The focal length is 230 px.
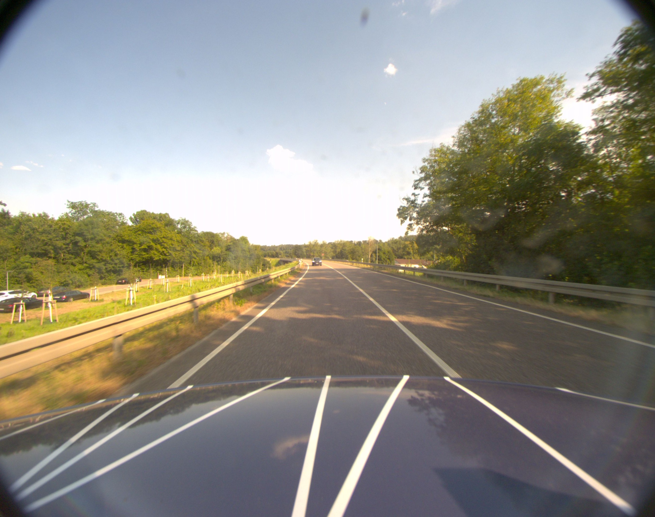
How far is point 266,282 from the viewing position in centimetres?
1153

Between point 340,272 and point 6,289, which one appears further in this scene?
point 6,289

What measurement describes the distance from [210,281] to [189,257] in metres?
29.6

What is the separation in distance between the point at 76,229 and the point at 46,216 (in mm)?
4469

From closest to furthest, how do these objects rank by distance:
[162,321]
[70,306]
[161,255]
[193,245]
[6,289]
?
1. [162,321]
2. [70,306]
3. [6,289]
4. [161,255]
5. [193,245]

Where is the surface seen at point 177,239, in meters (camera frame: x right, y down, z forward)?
(-48.02, -6.77, 73.01)

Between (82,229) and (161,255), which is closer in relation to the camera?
(82,229)

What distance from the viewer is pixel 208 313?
683 centimetres

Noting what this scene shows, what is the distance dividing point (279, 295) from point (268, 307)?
8.39ft

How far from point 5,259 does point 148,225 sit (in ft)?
104

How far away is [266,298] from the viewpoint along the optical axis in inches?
380

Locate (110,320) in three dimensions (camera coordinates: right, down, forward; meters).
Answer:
(-15.35, 4.20, 16.13)

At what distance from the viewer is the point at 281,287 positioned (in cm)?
1286

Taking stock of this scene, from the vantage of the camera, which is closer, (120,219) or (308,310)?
(308,310)

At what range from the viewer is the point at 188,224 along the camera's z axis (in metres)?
77.1

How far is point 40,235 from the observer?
37.8 m

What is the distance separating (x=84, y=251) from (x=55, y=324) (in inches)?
1663

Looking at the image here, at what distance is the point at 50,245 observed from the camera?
129 ft

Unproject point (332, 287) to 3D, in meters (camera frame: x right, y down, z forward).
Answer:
(0.22, 1.46, 12.93)

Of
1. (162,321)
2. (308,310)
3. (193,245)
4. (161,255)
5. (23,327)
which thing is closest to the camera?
(162,321)

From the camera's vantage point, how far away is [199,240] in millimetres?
78152

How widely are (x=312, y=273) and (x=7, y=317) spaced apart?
30687 millimetres

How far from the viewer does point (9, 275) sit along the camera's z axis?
31.8m
